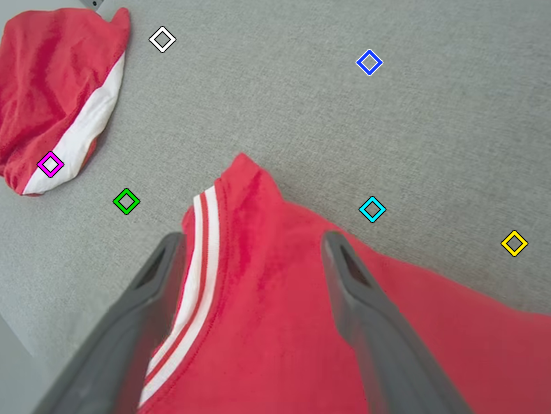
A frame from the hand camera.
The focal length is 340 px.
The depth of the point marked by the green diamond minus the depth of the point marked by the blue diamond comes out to 0.043 metres.
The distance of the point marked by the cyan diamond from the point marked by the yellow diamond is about 0.071 metres.
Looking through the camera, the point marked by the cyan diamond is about 0.201 metres away.
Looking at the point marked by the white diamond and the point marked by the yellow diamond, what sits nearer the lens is the point marked by the yellow diamond.
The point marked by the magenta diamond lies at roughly 0.305 metres from the camera.
